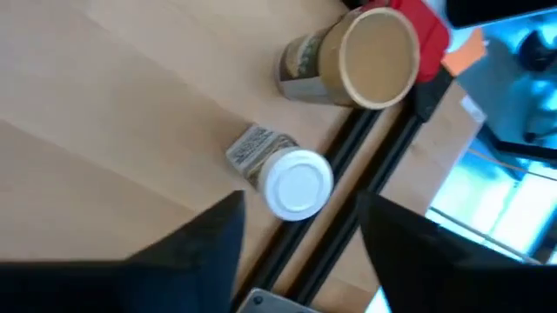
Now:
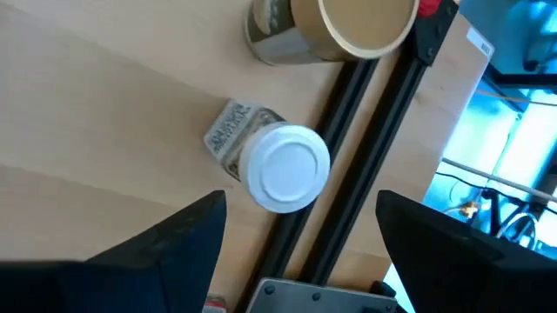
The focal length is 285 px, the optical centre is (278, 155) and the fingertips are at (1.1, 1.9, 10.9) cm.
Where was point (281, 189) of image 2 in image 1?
[290, 200]
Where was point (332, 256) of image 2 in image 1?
[318, 280]
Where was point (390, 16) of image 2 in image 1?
[393, 80]
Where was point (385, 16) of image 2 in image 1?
[389, 79]
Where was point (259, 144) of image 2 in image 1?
[278, 161]
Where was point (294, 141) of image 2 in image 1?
[307, 163]
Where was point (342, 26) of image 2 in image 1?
[356, 82]
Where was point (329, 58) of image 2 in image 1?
[341, 104]
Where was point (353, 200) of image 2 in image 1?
[346, 228]
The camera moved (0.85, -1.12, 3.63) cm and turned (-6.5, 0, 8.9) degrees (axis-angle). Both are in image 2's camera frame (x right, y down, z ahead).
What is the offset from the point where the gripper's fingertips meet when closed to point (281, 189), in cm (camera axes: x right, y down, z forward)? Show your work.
Same point in image 1: (290, 200)
Lens distortion: small
With the camera's turn undone = (290, 200) rotated by (6.5, 0, -8.9) degrees = (294, 165)
Disparity in y = 165 - 189 = -24 px
Pixels from centre = 165 - 155 = 10 px
Depth = (focal length * move down - pixels from centre * move ahead) / disparity = (285 * (-1.12) - 10 * 3.63) / (-24) = (-319.2 - 36.3) / (-24) = -355.5 / (-24) = 14.8 cm
Right of the camera = (x - centre x) * depth / focal length = (281 - 278) * 14.8 / 285 = 0.2 cm
Down from the camera = (y - centre y) * depth / focal length = (189 - 155) * 14.8 / 285 = 1.8 cm
Offset = (right, down, depth) - fingertips = (0.2, 1.8, 14.8) - (1.1, 1.9, 10.9) = (-0.9, -0.1, 3.9) cm
Is that point where the fingertips would close? no
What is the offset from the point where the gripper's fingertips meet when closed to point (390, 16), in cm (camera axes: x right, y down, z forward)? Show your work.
Same point in image 1: (393, 80)
Lens distortion: small
With the camera's turn undone = (393, 80) rotated by (6.5, 0, -8.9) degrees = (382, 26)
Disparity in y = 26 - 16 = 10 px
Pixels from centre = 26 - 155 = -129 px
Depth = (focal length * move down - pixels from centre * move ahead) / disparity = (285 * (-1.12) - (-129) * 3.63) / 10 = (-319.2 - (-468.27)) / 10 = 149.07 / 10 = 14.9 cm
Right of the camera = (x - centre x) * depth / focal length = (390 - 278) * 14.9 / 285 = 5.9 cm
Down from the camera = (y - centre y) * depth / focal length = (16 - 155) * 14.9 / 285 = -7.3 cm
Offset = (right, down, depth) - fingertips = (5.9, -7.3, 14.9) - (1.1, 1.9, 10.9) = (4.8, -9.2, 4.0) cm
Is that point where the fingertips would close? no
